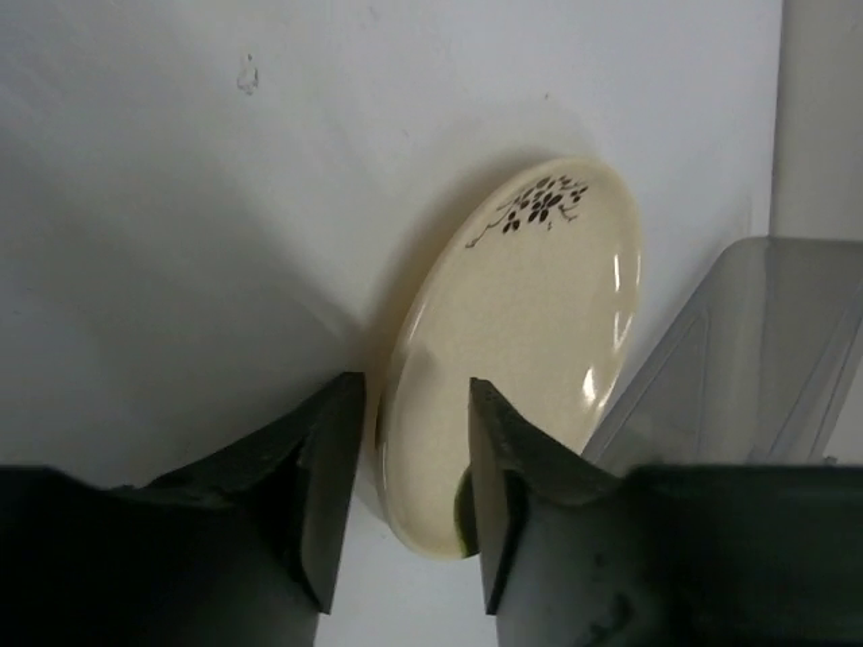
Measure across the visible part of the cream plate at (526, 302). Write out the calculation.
Actual span ≈ 14.5 cm
Edges: (418, 550), (599, 161)
Span in the image = √((599 - 418)² + (550 - 161)²) = 429 px
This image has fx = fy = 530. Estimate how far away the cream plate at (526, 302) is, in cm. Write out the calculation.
Depth = focal length · actual span / span in the image = 530 · 14.5 / 429 = 17.9 cm
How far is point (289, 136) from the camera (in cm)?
11.5
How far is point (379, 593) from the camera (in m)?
0.20
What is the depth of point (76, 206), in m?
0.09
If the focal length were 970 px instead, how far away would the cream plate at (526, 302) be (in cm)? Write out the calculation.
Depth = focal length · actual span / span in the image = 970 · 14.5 / 429 = 32.8 cm
